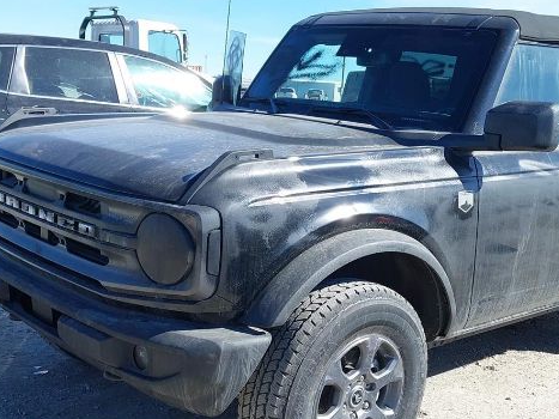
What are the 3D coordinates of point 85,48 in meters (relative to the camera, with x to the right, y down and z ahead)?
(-1.70, -1.41, 6.95)

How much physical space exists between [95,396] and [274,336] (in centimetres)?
152

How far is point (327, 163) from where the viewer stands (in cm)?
293

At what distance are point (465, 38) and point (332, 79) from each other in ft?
2.49

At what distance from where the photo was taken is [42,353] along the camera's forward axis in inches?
173

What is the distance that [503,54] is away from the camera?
3.65 m

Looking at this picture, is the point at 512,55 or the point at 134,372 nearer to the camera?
the point at 134,372

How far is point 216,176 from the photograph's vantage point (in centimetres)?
263

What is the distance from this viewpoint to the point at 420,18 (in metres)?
3.97

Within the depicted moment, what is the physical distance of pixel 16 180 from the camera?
3.37 meters

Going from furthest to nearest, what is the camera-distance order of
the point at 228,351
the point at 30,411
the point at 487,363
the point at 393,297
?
the point at 487,363, the point at 30,411, the point at 393,297, the point at 228,351

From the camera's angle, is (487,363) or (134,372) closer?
(134,372)

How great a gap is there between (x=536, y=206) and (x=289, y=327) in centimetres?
158

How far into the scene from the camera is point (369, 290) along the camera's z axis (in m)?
2.94

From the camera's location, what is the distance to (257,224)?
8.70 feet

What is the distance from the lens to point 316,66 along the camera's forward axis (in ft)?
14.2

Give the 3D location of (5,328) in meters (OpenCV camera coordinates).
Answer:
(-1.67, 0.73, 4.74)

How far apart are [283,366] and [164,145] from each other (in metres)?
1.00

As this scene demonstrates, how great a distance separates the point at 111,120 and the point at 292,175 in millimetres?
1368

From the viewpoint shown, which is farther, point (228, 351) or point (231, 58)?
point (231, 58)

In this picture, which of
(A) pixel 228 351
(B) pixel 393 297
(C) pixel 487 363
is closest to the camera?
(A) pixel 228 351

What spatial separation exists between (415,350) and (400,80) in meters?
1.41

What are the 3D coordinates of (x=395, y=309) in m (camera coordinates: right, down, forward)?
(0.46, 0.40, 3.01)
